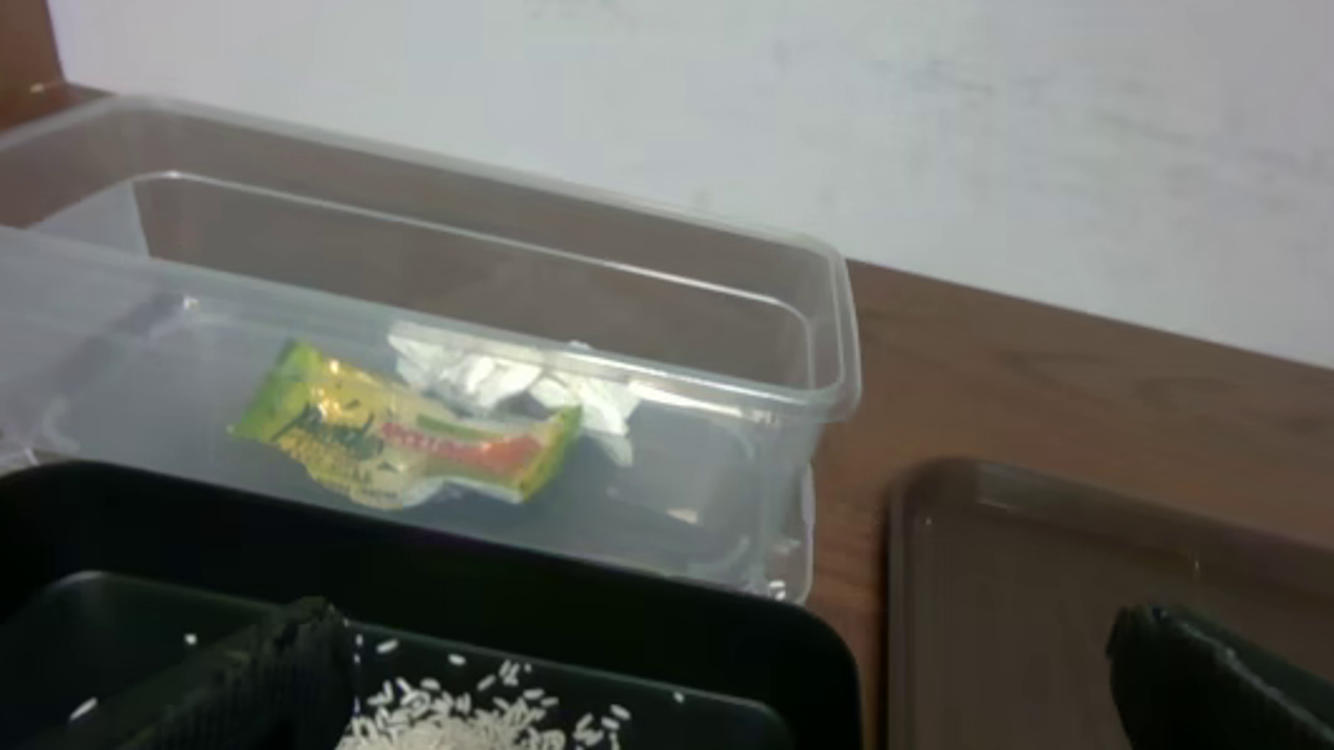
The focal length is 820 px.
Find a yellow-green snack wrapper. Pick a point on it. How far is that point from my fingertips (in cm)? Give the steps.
Where the fingertips would meet: pixel (723, 643), depth ≈ 9.5 cm
Yellow-green snack wrapper: pixel (376, 439), depth ≈ 28.1 cm
Forward = object depth - fingertip depth = 28.1 - 9.5 = 18.6 cm
Right of the fingertips ≈ -12.2 cm
Down from the fingertips ≈ -0.4 cm
Straight-line distance = √(forward² + right² + down²) = √(18.6² + (-12.2)² + (-0.4)²) = 22.2 cm
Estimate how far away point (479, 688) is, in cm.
25.7
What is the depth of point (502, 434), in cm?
27.7
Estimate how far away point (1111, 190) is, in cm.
59.0
